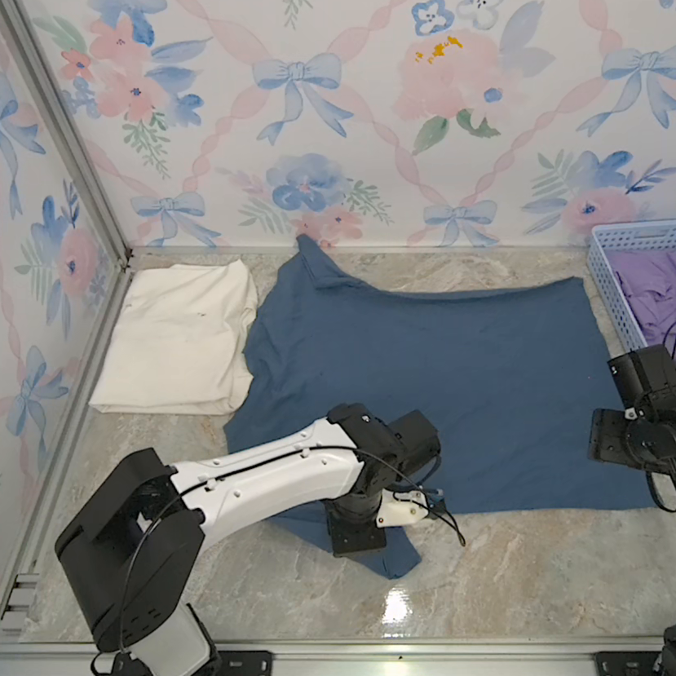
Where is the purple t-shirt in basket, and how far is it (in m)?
(670, 294), 1.131 m
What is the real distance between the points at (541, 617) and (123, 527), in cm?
58.1
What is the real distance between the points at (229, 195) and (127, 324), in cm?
30.2
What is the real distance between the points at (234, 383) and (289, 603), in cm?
36.3
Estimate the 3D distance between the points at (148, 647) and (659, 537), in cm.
69.5
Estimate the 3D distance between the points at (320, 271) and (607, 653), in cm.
77.6
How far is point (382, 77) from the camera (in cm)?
98.4
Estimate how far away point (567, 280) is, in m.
1.182
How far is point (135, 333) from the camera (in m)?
1.093
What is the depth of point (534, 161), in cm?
111.0
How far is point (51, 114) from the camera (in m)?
0.990
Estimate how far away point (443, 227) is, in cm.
123.4
